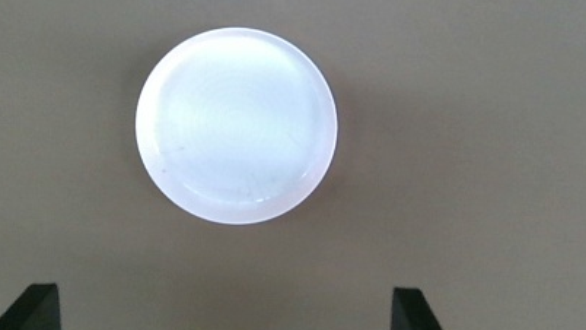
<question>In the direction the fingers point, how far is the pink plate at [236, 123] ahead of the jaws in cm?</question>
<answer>36.7</answer>
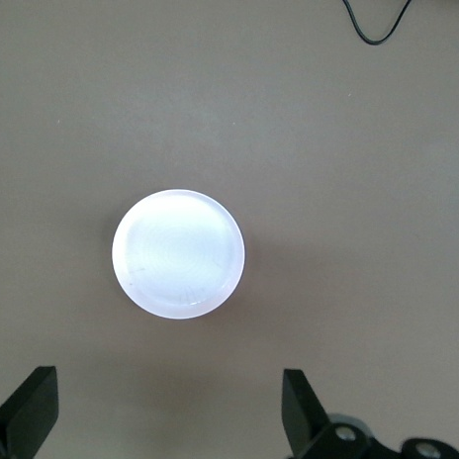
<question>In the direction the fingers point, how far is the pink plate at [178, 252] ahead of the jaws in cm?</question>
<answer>38.5</answer>
